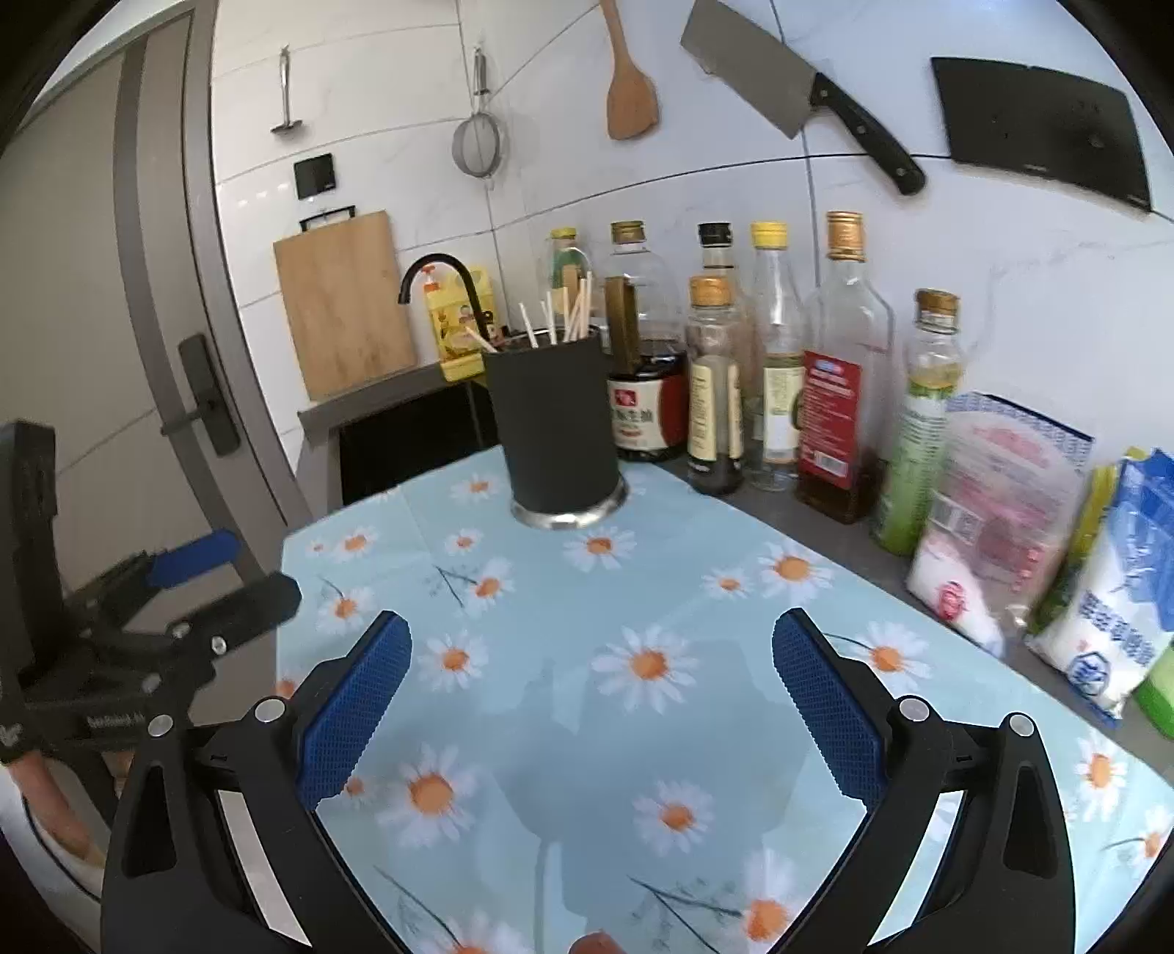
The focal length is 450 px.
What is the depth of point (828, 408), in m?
0.323
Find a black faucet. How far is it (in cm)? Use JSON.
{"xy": [434, 256], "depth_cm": 70.7}
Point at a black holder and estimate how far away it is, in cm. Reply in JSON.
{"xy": [548, 392], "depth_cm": 35.4}
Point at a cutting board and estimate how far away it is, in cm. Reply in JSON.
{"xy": [340, 273], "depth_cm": 75.0}
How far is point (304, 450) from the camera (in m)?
0.742
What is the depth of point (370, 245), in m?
0.758
